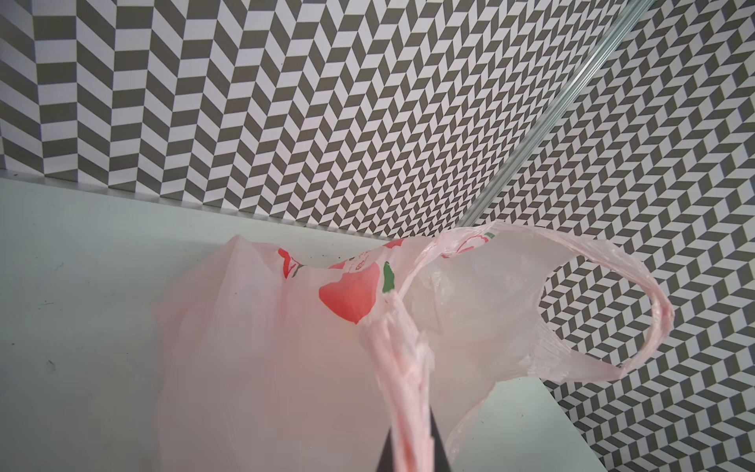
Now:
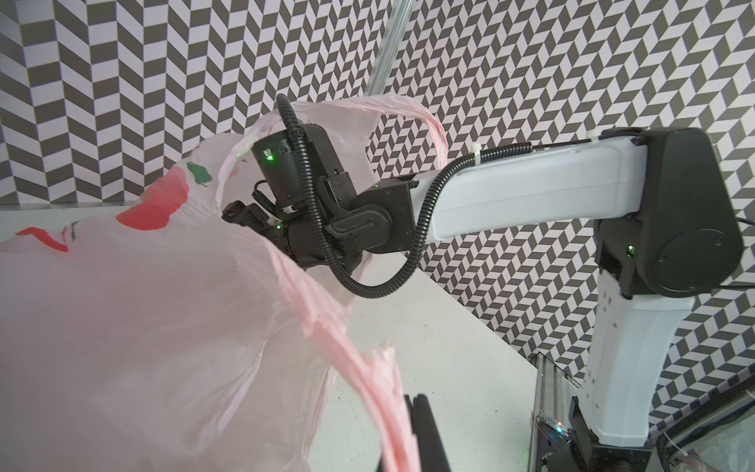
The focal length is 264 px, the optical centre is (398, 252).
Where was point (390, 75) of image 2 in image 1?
[518, 172]
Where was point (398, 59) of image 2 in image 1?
[530, 160]
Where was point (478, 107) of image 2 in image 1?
[608, 221]
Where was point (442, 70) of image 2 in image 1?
[575, 179]
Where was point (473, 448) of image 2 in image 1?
out of view
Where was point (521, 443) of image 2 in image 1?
out of view
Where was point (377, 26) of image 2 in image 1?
[519, 133]
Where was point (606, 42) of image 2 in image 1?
out of view
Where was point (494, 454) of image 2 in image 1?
out of view
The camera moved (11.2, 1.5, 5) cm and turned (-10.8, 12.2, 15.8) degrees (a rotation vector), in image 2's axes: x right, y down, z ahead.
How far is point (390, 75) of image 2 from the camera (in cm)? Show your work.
Match in image 1: (518, 172)
Lens distortion: small, but non-square pixels can throw off triangulation
Depth by eye ≈ 68.7 cm
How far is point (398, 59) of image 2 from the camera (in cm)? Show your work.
Match in image 1: (530, 160)
Lens distortion: small, but non-square pixels can throw off triangulation
Depth by eye ≈ 66.7 cm
